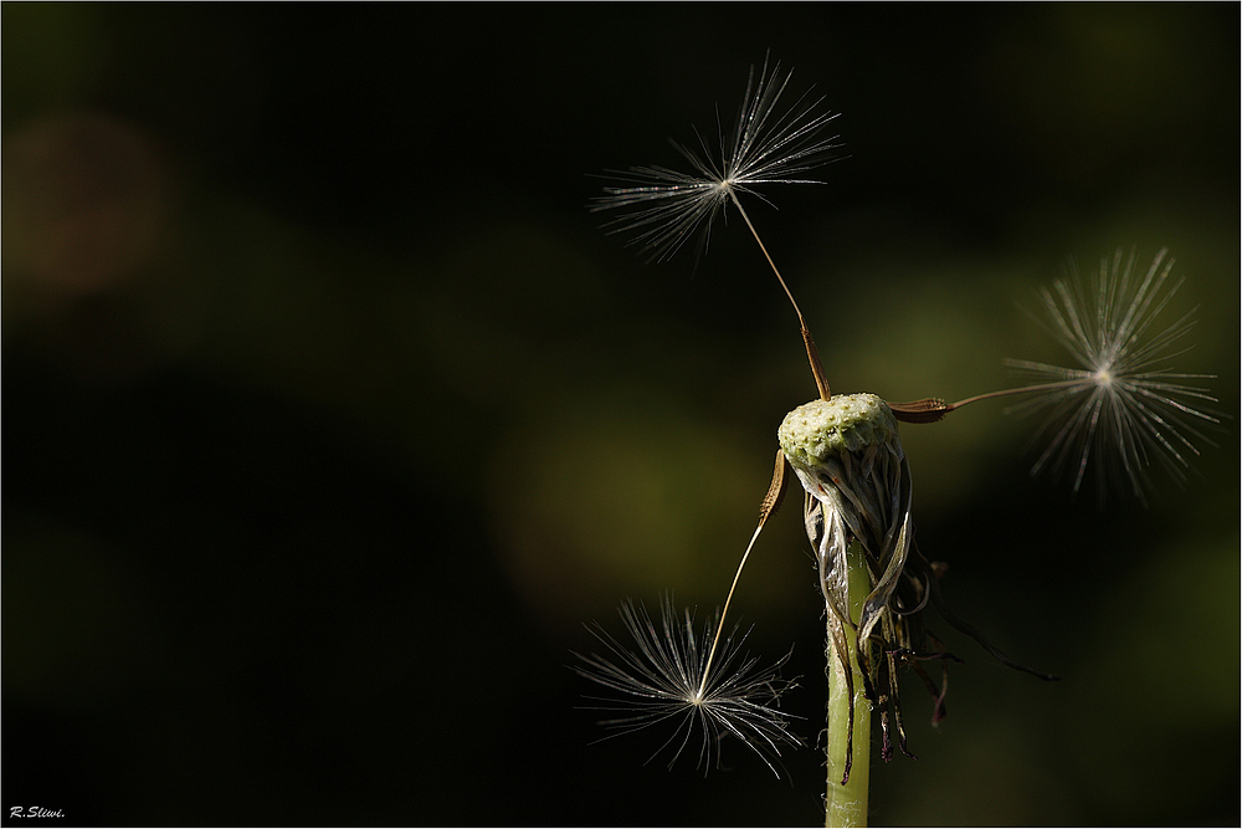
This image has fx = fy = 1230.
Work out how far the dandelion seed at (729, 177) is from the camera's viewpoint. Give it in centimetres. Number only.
6.4

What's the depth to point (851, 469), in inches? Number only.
1.9

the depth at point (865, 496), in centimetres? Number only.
4.9

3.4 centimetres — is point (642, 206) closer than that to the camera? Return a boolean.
False

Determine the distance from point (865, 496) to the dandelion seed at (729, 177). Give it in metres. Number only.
0.022

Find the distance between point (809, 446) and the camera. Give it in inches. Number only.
1.9

